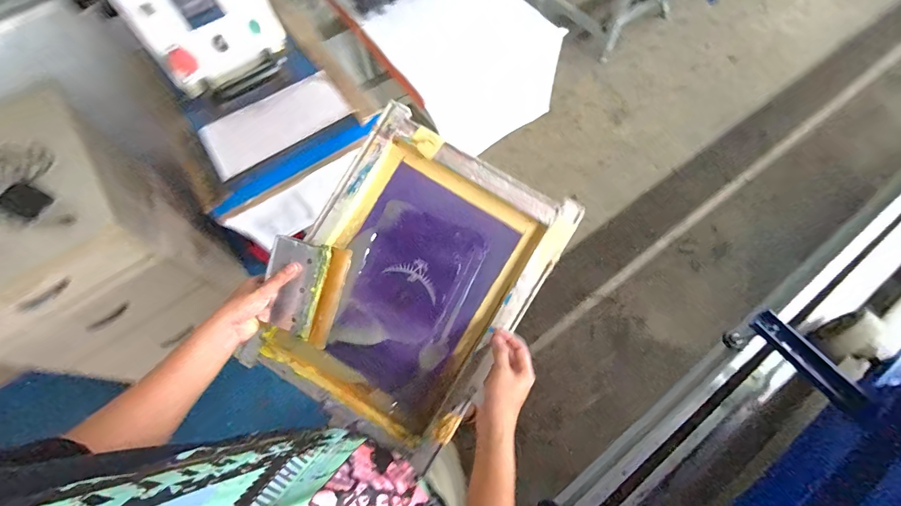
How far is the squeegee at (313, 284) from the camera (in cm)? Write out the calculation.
Edge pixels: (328, 245), (301, 338)
True size: about 15.0 cm
Size in pixels = sqrt((328 - 301)^2 + (338 - 245)^2) = 97 px
Focal length: about 380 px
Distance from the camera = focal length * true size / size in pixels = 380 * 15.0 / 97 = 58.8 cm
